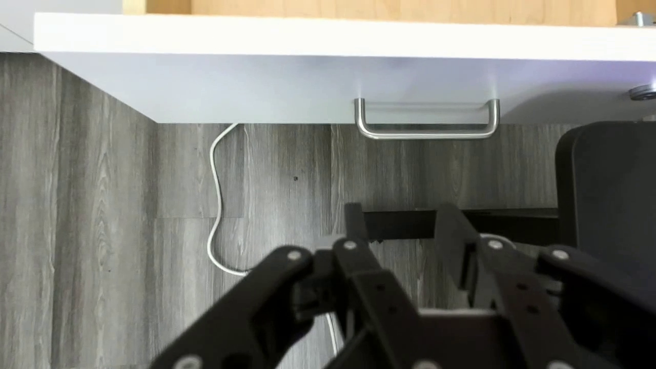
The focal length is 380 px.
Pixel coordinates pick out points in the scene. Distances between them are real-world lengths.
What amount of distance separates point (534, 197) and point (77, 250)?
1170 mm

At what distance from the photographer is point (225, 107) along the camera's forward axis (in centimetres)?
28.8

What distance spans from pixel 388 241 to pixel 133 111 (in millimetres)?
719

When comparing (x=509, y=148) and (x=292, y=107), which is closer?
(x=292, y=107)

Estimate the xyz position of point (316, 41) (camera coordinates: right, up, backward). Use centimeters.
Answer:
(-0.7, 7.4, -19.2)

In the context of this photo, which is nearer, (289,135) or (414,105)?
(414,105)

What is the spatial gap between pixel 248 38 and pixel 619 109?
30.2 centimetres

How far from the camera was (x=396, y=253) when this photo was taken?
974mm

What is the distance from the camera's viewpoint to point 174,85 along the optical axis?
235mm

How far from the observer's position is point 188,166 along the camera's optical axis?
94.3 cm

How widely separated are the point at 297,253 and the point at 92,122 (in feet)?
3.29

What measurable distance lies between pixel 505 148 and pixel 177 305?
94.0 cm

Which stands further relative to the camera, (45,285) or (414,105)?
(45,285)

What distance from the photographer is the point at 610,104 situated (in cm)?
29.4

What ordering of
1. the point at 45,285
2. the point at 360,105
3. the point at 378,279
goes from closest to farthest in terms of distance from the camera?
1. the point at 378,279
2. the point at 360,105
3. the point at 45,285

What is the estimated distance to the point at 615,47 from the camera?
206 millimetres

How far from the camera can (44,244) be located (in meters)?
0.90

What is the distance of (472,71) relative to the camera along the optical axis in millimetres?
220

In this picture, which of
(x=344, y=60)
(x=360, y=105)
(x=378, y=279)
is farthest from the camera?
(x=360, y=105)

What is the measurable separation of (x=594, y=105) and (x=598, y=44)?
0.360 feet

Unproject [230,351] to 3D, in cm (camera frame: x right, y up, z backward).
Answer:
(-2.2, -3.6, -8.2)

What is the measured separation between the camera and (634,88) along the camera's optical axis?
256mm

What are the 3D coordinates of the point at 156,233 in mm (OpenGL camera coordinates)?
(-430, -118, -929)
